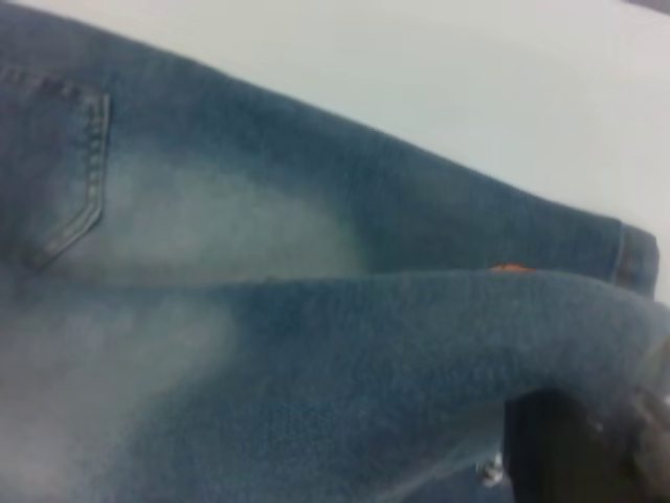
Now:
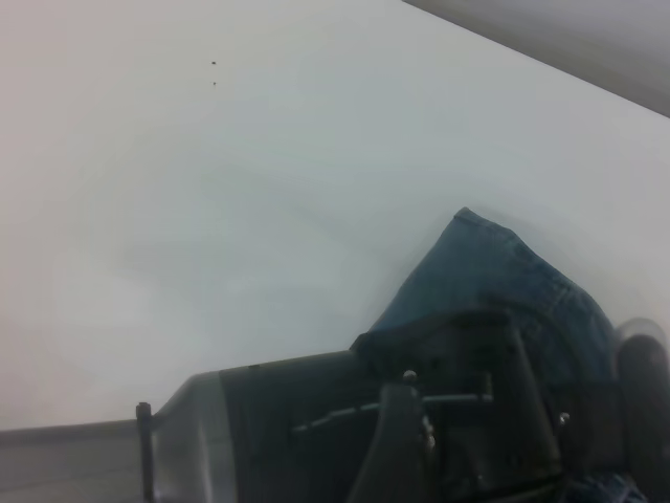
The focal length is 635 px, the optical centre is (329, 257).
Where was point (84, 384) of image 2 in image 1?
out of view
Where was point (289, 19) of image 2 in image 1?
out of view
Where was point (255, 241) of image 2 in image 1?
out of view
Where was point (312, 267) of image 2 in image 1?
out of view
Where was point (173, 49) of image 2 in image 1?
out of view
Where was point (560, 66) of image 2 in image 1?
out of view
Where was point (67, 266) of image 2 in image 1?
out of view
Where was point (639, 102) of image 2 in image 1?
out of view
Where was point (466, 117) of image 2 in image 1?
out of view
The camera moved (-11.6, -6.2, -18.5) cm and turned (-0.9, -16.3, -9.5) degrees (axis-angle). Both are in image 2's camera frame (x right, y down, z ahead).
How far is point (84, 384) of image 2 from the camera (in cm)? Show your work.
In image 1: out of view, so can't triangulate
Depth by eye ≈ 56.3 cm
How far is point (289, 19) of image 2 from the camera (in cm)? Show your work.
In image 1: out of view, so can't triangulate
Depth by eye ≈ 66.9 cm
